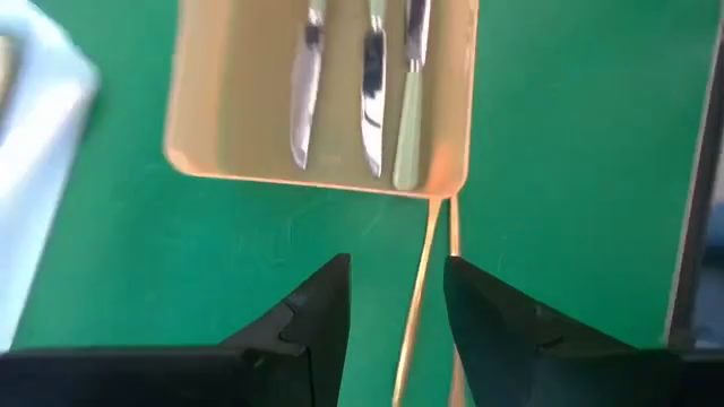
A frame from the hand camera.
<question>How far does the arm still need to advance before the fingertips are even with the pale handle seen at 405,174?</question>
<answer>Still 19.3 centimetres.</answer>
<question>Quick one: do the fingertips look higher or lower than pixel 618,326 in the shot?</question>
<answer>The fingertips are higher in the shot.</answer>
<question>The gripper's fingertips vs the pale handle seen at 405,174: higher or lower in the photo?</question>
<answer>In the photo, the gripper's fingertips appear lower than the pale handle seen at 405,174.</answer>
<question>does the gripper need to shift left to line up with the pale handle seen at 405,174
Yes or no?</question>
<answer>no</answer>
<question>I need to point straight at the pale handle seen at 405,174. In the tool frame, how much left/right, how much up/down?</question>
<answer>Shift 2.2 centimetres right and 2.1 centimetres down.</answer>
